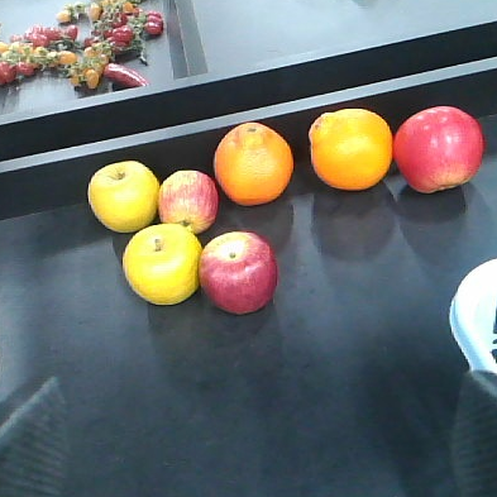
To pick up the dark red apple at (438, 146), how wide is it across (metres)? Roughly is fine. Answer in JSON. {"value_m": 0.09}
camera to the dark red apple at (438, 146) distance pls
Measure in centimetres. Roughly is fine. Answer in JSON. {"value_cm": 65}
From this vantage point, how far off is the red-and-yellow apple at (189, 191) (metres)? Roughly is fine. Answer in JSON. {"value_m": 0.68}
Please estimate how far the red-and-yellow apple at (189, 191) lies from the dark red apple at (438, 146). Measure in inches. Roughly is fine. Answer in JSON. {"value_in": 11}
